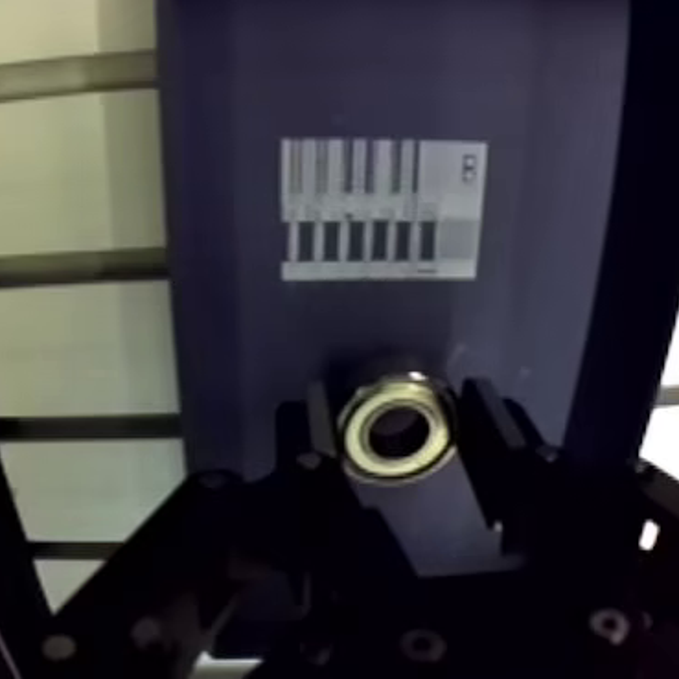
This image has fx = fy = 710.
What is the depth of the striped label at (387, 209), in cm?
17.5
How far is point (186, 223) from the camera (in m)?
0.154
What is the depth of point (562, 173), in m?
0.165
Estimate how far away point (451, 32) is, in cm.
14.8
